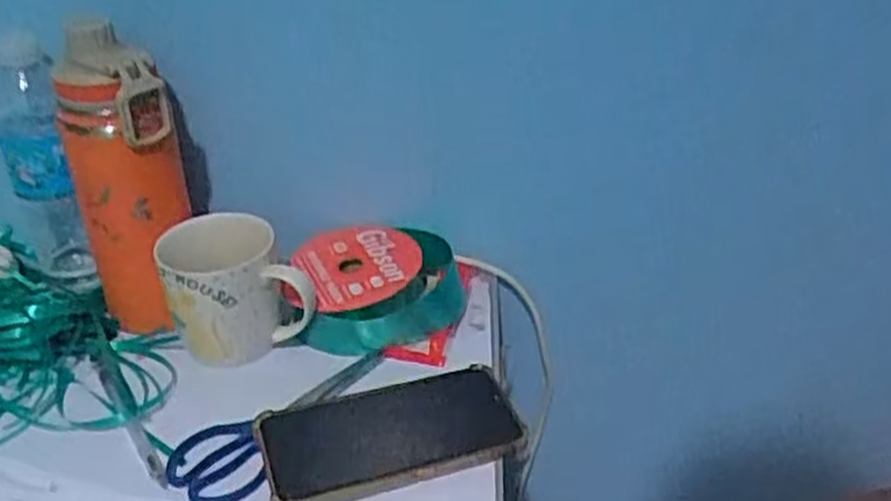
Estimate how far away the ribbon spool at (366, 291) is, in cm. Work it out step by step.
Opposite edges: (291, 263), (457, 263)
Real size ≈ 12.9 cm
Size in the image = 457 - 291 = 166 px
Focal length ≈ 850 px
Depth = focal length × real size / size in the image = 850 × 12.9 / 166 = 66.1 cm
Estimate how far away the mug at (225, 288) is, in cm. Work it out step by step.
Opposite edges: (195, 216), (264, 355)
Real size ≈ 11.4 cm
Size in the image = √((264 - 195)² + (355 - 216)²) = 155 px
Depth = focal length × real size / size in the image = 850 × 11.4 / 155 = 62.5 cm
